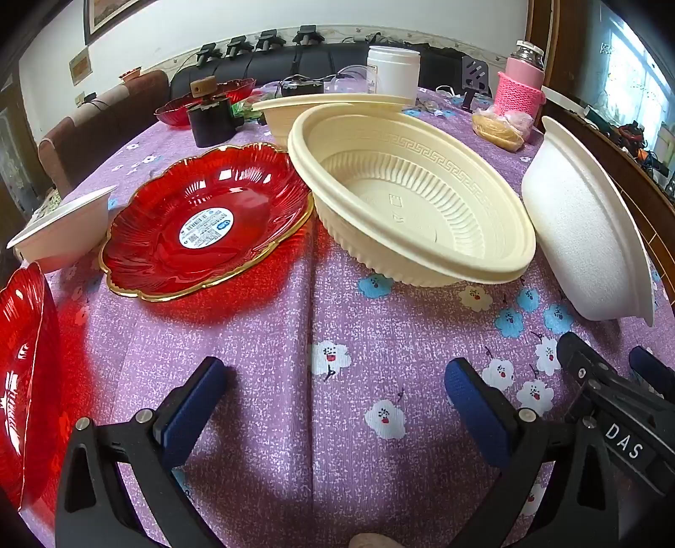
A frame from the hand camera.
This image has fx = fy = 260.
Q1. Guess how far pixel (461, 146) is from the lens. In centimetres, please. Just the number.
A1. 14.8

Q2. Please compute the straight-line distance between pixel (457, 359) and pixel (254, 494). In centimetres, please. Just the number.
A2. 10.3

Q3. Which is further into the scene, pixel (259, 79) or pixel (325, 345)?
A3. pixel (259, 79)

Q4. So how far away from us is pixel (217, 135) in this picture? In centimetres, please. Just the number.
A4. 25.7

